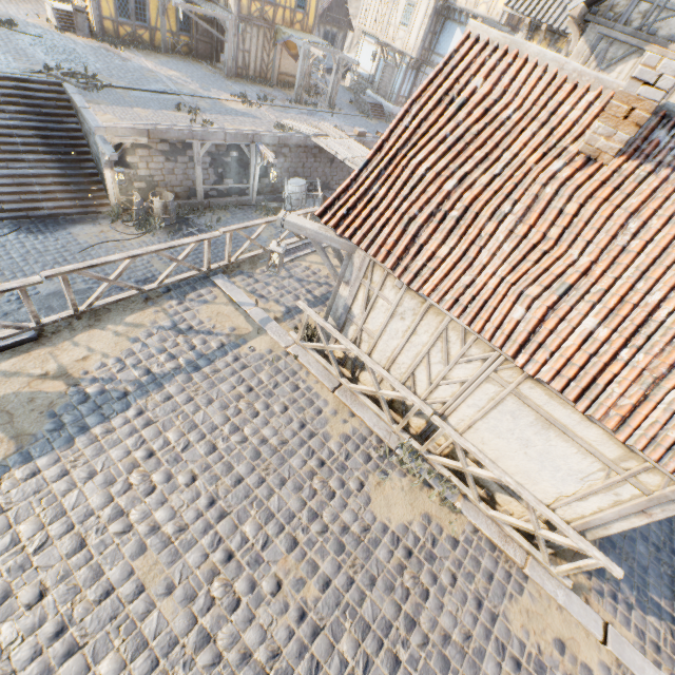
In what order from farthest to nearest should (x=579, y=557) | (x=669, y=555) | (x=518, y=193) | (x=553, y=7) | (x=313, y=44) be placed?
(x=313, y=44)
(x=553, y=7)
(x=669, y=555)
(x=579, y=557)
(x=518, y=193)

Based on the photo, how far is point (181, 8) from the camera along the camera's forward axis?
17859 millimetres

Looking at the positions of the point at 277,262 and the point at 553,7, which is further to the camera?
the point at 553,7

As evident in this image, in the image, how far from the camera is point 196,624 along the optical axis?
423 centimetres

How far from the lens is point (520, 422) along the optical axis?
536 cm

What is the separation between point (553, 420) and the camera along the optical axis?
4.97m

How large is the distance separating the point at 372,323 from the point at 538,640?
18.5 ft

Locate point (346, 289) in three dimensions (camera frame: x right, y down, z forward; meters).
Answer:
(0.17, -0.92, 6.50)

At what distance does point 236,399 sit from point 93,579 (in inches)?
123

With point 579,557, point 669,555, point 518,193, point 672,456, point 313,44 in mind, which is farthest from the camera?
point 313,44

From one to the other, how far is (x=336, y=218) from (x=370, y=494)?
4883 millimetres

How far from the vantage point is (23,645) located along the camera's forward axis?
373cm

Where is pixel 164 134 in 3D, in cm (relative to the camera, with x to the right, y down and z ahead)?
(-701, -820, 1363)

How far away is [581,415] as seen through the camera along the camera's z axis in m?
4.71

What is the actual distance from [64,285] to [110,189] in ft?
33.2

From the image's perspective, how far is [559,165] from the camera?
513cm

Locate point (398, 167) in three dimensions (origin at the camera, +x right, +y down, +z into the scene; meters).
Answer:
(1.05, -2.96, 5.86)

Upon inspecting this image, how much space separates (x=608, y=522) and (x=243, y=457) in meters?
5.85

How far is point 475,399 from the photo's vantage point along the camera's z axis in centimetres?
572

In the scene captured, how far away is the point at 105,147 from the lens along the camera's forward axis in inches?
470

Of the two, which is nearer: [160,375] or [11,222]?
[160,375]

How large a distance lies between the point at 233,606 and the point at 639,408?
19.5ft

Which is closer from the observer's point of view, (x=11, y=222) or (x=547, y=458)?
(x=547, y=458)
